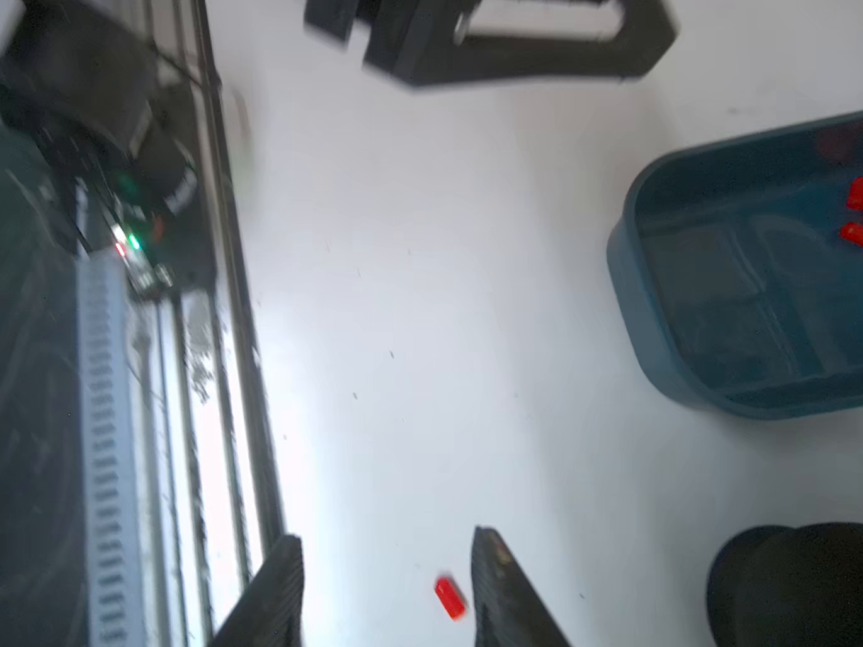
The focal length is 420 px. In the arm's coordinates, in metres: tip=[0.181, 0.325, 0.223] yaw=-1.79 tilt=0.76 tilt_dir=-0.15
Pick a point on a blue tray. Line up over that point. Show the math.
Blue tray: at (761, 309)
Where the gripper would land: (406, 490)
Error right in the image ≈ 0.260 m
Error up in the image ≈ 0.119 m
Image right, in the arm's axes = (cos(yaw), sin(yaw)) = (cos(-1.79), sin(-1.79)) = (-0.217, -0.976)
Image up, in the arm's axes = (-sin(yaw), cos(yaw)) = (0.976, -0.217)
Move = error right × image right + error up × image up = 0.260 × (-0.217, -0.976) + 0.119 × (0.976, -0.217) = (0.060, -0.280) m
Target = tip + move = (0.181, 0.325) + (0.060, -0.280) = (0.241, 0.045) m
Distance to move = √(0.060² + (-0.280)²) = 0.286 m
Lined up already (within 0.02 m)? 0.286 ≥ 0.02, so no
